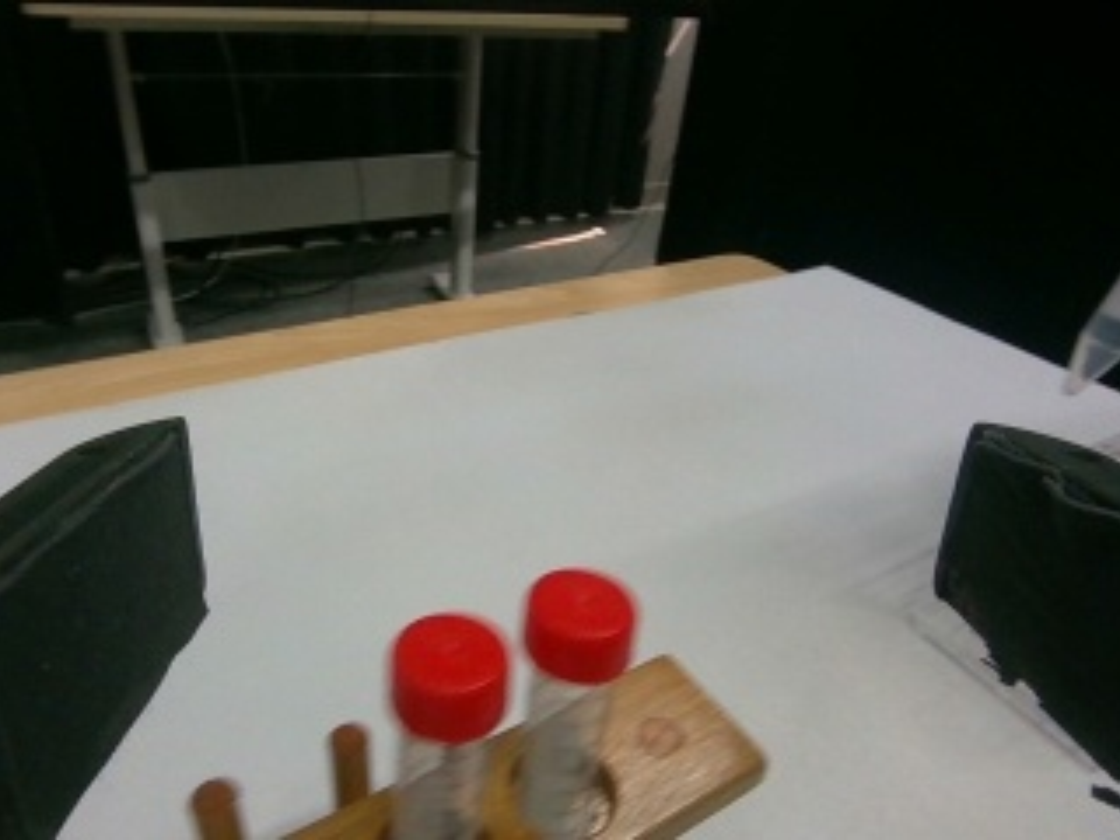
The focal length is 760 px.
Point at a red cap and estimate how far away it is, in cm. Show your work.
Location: (582, 614)
Endpoints: (581, 572), (581, 684)
Size in the image = 684 - 572 = 112 px
Actual size ≈ 2.1 cm
Distance = focal length * actual size / size in the image = 760 * 2.1 / 112 = 14.2 cm
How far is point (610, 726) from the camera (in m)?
0.171
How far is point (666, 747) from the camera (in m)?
0.168
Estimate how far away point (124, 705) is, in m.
0.070
